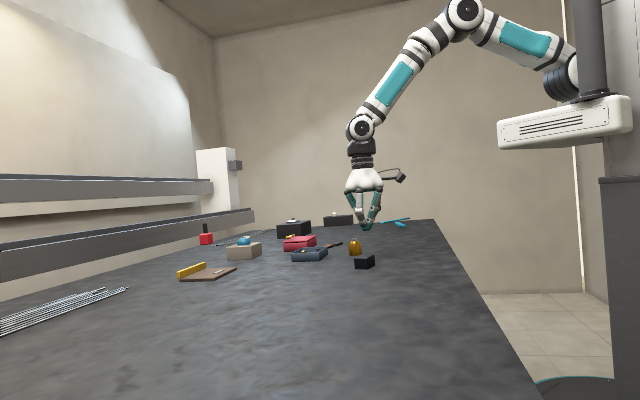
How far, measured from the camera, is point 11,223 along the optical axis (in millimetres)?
1660

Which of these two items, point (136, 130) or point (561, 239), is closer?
point (136, 130)

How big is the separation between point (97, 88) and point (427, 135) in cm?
235.8

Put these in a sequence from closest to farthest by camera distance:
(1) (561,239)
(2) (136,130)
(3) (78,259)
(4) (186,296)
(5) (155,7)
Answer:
1. (4) (186,296)
2. (3) (78,259)
3. (2) (136,130)
4. (5) (155,7)
5. (1) (561,239)

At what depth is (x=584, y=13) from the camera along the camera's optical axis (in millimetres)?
831

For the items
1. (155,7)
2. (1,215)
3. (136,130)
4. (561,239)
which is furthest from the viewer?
(561,239)

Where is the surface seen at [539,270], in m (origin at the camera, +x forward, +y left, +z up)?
(2.990, -1.718, -0.552)

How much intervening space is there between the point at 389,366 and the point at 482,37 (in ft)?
3.03

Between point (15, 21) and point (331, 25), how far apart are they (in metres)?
2.28

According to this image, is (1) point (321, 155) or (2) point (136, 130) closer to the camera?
(2) point (136, 130)

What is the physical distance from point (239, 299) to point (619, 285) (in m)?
0.85

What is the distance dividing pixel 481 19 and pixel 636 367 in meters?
0.91

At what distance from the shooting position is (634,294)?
2.799 feet

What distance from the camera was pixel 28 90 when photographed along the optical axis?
1.73 metres

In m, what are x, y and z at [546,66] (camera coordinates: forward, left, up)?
(1.036, -0.615, 0.362)

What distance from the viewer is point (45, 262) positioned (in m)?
1.09

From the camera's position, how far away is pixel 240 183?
3.56 m

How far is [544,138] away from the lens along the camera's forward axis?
922 mm

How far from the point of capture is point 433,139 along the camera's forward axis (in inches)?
123.52

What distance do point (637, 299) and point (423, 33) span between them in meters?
0.80

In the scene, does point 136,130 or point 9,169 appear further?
point 136,130

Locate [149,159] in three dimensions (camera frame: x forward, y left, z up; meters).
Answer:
(2.497, 1.115, 0.265)

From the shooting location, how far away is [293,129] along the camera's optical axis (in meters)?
3.42
